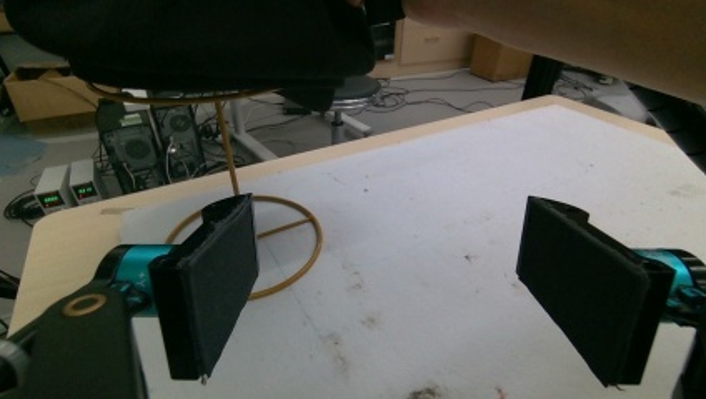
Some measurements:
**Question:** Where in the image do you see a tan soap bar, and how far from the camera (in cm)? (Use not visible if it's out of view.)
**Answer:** not visible

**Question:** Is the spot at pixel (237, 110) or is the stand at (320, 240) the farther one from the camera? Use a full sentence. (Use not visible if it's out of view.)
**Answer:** Given the spot at pixel (237, 110) and the stand at (320, 240), the farther one from the lens is the spot at pixel (237, 110).

